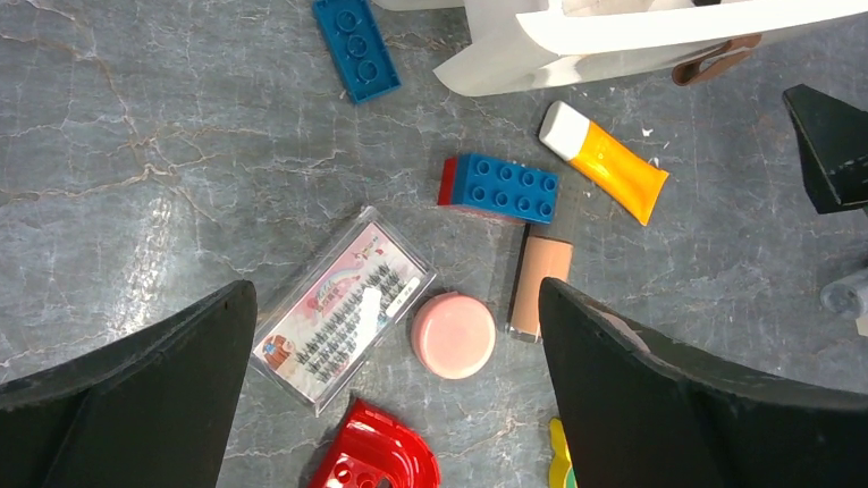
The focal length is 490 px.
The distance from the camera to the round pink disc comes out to 31.5cm.
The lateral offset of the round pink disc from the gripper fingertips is 3.5cm right.
